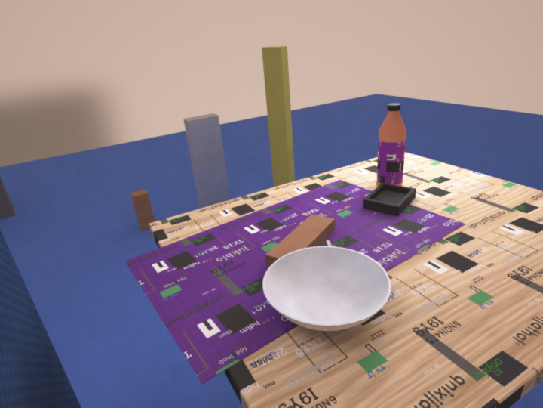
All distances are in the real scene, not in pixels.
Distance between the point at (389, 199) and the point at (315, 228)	0.23m
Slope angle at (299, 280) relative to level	36 degrees
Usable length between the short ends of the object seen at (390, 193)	0.09m
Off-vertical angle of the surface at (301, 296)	86 degrees
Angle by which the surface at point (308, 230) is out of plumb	90 degrees
